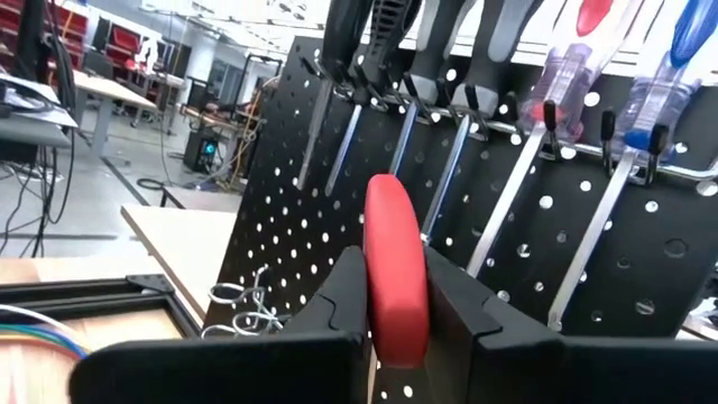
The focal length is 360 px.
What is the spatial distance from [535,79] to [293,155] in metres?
0.184

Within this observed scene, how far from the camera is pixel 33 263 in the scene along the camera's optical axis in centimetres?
57.7

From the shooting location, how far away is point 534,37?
181 mm

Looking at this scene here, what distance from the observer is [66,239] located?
2.195 m

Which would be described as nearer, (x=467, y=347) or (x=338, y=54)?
(x=467, y=347)

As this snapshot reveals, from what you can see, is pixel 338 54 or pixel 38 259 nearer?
pixel 338 54

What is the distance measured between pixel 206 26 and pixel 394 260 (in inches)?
224.40

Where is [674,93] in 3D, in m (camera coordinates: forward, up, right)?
(0.131, 0.040, 0.114)

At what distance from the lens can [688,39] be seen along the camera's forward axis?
128 mm

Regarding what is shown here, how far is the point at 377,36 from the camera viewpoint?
0.715ft

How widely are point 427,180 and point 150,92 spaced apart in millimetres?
5636

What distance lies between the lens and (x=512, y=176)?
0.539ft

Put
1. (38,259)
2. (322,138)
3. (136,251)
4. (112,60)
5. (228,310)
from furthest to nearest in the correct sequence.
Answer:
(112,60)
(136,251)
(38,259)
(228,310)
(322,138)

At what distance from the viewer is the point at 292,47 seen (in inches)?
12.28

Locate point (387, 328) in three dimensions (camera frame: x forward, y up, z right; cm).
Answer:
(7.6, -2.6, 0.5)

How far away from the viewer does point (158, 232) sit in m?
0.895

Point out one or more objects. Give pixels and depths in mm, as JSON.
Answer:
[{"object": "red-handled screwdriver", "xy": [393, 269], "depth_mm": 83}]

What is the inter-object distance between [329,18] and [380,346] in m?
0.221
